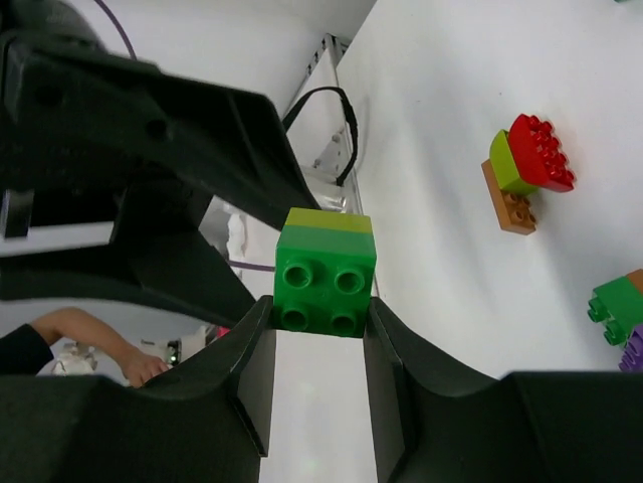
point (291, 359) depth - 26 inches
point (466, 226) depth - 15 inches
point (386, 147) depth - 20 inches
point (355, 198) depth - 22 inches
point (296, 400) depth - 25 inches
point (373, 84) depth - 22 inches
